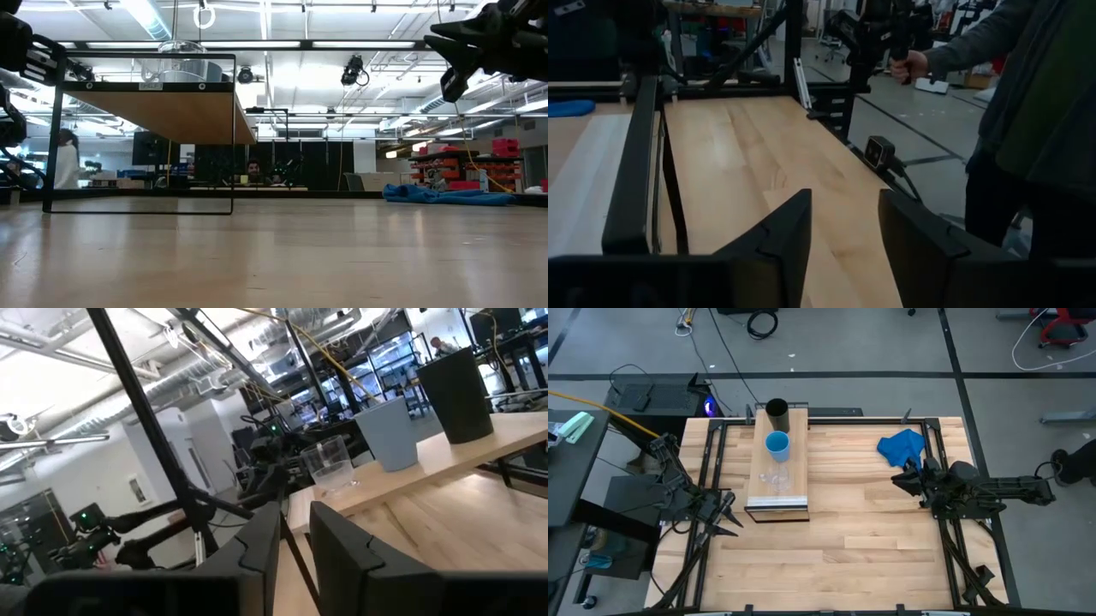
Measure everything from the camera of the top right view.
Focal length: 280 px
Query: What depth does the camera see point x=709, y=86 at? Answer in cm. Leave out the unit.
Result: 75.4
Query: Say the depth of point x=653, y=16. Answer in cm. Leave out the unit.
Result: 56.0
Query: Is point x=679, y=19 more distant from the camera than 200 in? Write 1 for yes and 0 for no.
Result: 0
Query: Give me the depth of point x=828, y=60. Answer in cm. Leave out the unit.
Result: 564.8
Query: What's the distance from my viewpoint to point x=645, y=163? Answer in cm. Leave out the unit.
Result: 12.3
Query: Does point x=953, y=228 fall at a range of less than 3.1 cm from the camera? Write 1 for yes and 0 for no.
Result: 0
